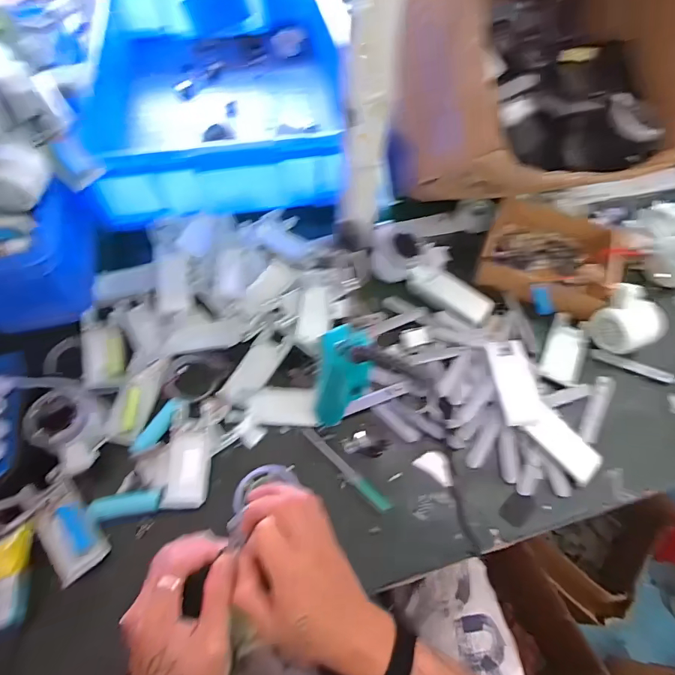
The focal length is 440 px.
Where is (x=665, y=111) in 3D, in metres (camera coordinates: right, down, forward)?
(0.402, -0.277, 0.533)

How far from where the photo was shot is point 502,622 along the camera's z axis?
22.99 inches

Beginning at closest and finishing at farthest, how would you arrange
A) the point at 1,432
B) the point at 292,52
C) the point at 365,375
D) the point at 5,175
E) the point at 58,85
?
the point at 365,375, the point at 1,432, the point at 5,175, the point at 58,85, the point at 292,52

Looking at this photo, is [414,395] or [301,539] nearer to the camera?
[301,539]

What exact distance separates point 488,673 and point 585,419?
327 millimetres

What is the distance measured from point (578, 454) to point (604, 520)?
2.477ft

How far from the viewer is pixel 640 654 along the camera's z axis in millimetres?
972

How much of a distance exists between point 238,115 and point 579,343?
662 millimetres

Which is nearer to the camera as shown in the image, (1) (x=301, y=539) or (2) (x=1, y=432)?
(1) (x=301, y=539)

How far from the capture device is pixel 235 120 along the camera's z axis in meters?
0.758

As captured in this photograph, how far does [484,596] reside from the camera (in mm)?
587

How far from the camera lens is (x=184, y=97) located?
77.8 cm

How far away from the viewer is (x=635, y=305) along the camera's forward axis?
0.523 m

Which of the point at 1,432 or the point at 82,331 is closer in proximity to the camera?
the point at 1,432

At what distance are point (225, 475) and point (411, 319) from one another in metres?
0.289

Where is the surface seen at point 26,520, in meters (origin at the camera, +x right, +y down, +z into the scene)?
(-0.294, 0.172, 0.411)

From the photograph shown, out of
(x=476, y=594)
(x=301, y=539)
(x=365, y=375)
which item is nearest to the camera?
(x=365, y=375)

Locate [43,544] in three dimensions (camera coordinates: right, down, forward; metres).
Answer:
(-0.272, 0.191, 0.402)

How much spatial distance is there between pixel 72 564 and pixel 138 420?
142 mm

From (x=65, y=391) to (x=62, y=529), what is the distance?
13.4cm

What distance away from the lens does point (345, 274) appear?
57.9cm

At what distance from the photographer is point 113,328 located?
0.526m

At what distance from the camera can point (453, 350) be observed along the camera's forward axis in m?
0.514
